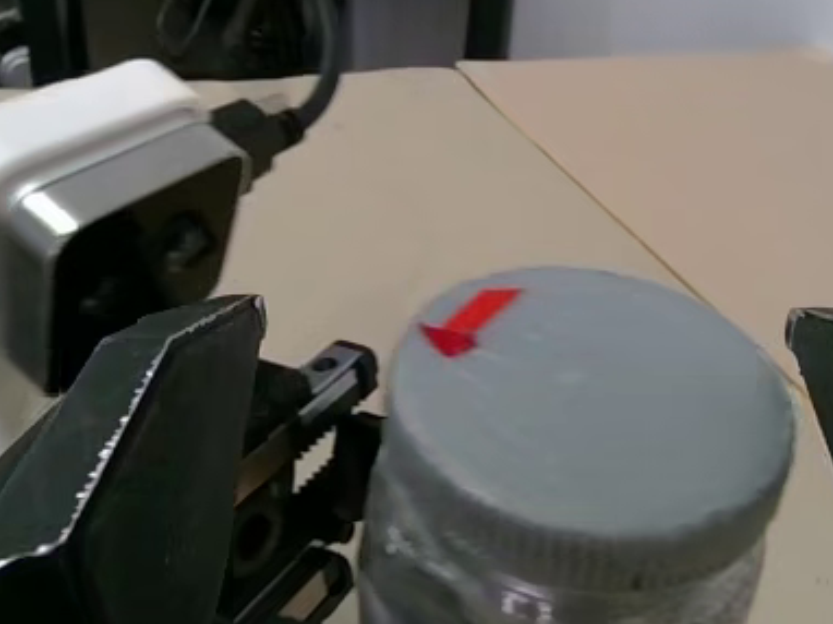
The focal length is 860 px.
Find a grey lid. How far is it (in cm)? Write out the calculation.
Location: (605, 446)
Endpoints: (388, 410), (789, 450)
Apparent span = √((789 - 388)² + (450 - 410)²) = 403 px
True span ≈ 4.6 cm
Distance = focal length × true span / apparent span = 860 × 4.6 / 403 = 9.8 cm
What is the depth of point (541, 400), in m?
0.096
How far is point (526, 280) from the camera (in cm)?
10.6
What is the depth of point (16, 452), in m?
0.064
